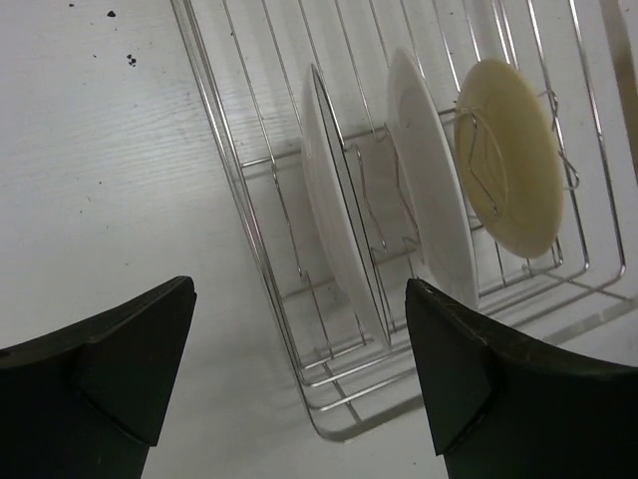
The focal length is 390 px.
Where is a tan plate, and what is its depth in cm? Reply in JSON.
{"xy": [512, 179], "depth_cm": 25.7}
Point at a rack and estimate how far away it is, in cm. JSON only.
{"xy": [355, 386], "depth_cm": 35.9}
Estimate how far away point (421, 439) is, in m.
0.375
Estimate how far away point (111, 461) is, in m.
0.091
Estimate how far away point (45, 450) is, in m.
0.071
